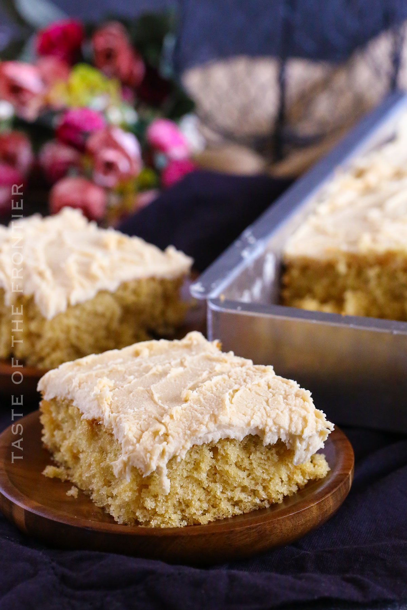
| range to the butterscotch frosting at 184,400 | 355 mm. |
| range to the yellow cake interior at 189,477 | 348 mm. |
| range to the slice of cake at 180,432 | 340 mm. |
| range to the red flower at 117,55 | 707 mm. |
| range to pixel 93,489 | 359 mm. |
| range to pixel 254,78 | 885 mm. |
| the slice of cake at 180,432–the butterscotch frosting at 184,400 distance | 17 mm. |
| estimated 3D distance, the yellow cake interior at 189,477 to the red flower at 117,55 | 422 mm. |
